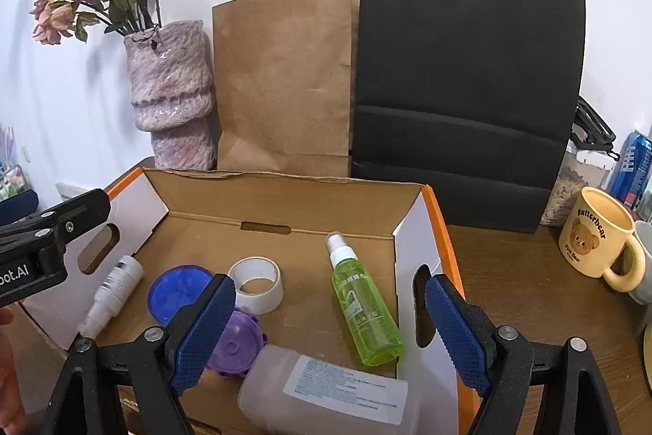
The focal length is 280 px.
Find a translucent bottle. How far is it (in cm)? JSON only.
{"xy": [376, 335], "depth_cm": 16.3}
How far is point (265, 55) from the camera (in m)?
0.30
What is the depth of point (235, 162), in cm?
38.2
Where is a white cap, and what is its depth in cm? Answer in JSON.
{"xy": [338, 251], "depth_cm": 23.6}
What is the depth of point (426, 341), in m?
0.15
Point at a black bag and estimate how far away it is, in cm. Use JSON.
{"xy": [472, 36], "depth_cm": 20.7}
